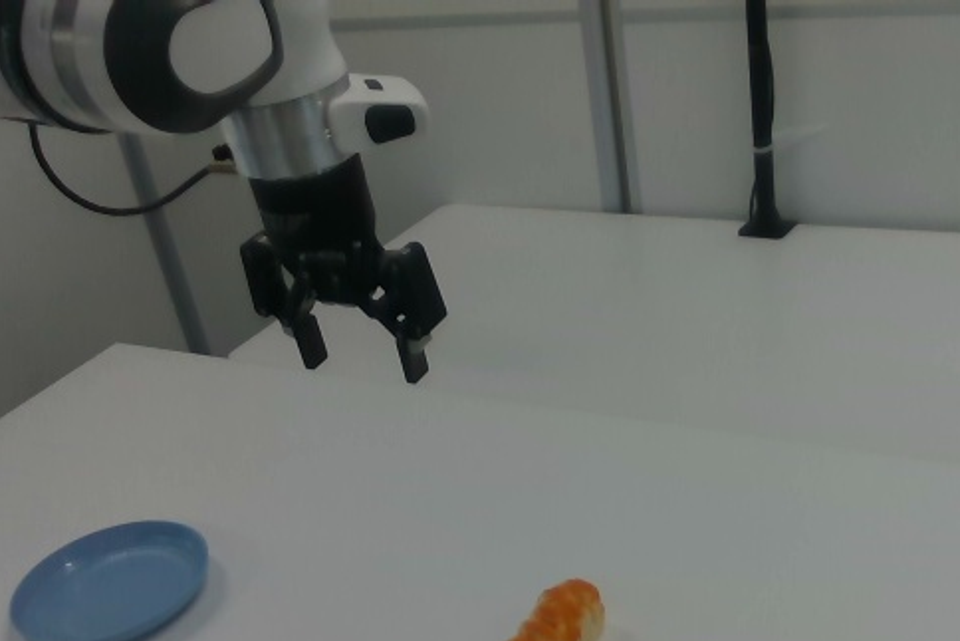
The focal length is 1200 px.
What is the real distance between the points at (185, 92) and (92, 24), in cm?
5.5
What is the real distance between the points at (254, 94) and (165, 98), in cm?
8.6
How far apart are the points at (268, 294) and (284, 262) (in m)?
0.04
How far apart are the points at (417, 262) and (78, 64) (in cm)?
24.5
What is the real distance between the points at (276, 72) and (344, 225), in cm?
11.0
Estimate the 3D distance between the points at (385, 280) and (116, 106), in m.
0.24
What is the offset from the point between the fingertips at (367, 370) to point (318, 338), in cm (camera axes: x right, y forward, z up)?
-4.0, 1.2, 2.5
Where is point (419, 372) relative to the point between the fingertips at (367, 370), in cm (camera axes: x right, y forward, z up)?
4.3, -3.2, -0.4
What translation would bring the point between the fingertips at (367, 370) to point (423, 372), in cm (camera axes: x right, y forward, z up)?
4.6, -3.1, -0.4
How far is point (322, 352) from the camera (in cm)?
91.7
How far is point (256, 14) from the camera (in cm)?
67.9
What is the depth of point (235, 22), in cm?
66.6
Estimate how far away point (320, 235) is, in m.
0.79
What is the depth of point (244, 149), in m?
0.76
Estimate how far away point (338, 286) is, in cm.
83.1
